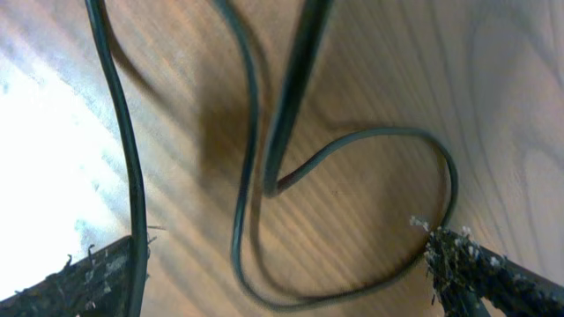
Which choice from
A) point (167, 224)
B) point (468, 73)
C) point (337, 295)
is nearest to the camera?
point (167, 224)

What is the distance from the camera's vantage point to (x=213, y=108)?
13.7cm

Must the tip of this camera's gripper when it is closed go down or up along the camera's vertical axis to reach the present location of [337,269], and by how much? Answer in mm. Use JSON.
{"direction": "down", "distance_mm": 42}

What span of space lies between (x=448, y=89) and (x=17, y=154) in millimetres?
227

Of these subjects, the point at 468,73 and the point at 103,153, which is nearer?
the point at 103,153

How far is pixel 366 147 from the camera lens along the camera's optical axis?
0.171 metres

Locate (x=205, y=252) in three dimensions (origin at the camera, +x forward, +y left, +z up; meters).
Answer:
(0.158, 0.041, -0.053)

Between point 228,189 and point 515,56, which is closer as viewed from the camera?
point 228,189

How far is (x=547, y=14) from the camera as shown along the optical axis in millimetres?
184

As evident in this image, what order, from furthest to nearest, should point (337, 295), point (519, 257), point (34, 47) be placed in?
point (519, 257) > point (337, 295) > point (34, 47)

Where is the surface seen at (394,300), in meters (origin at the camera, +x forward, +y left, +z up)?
(0.222, -0.090, -0.112)

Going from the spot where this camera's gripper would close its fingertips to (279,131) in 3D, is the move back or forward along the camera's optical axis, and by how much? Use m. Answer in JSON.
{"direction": "forward", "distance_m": 0.056}

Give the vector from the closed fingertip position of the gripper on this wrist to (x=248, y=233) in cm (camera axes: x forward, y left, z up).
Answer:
(6.9, 1.7, -0.9)

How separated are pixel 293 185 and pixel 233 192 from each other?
0.034 meters

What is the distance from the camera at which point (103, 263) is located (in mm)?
73

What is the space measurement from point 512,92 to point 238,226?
20.5 centimetres

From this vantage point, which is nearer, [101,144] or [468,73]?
[101,144]

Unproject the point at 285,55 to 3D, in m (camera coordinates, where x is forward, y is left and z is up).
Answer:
(0.140, -0.003, 0.050)

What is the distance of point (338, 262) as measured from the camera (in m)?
0.192

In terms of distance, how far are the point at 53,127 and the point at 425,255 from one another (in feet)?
0.805

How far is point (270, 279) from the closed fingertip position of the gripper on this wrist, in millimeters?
93

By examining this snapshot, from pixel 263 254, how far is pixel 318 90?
10.0 cm

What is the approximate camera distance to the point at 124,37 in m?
0.117

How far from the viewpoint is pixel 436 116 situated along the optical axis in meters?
0.181

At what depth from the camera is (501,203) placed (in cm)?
22.9

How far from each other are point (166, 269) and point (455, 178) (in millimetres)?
196

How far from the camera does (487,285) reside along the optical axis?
0.067m
